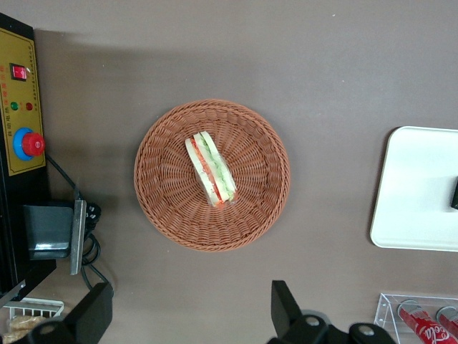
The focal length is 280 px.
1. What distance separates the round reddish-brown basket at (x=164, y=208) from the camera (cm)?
About 56.1 cm from the camera.
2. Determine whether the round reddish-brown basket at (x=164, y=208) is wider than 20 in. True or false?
False.
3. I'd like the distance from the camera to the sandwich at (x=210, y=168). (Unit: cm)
47.5 cm from the camera.
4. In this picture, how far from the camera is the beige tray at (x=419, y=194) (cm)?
Depth: 58.8 cm.
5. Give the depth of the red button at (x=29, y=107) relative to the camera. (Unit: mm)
Its depth is about 498 mm.
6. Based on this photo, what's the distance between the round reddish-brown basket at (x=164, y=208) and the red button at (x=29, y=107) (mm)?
Around 303 mm, point to point.
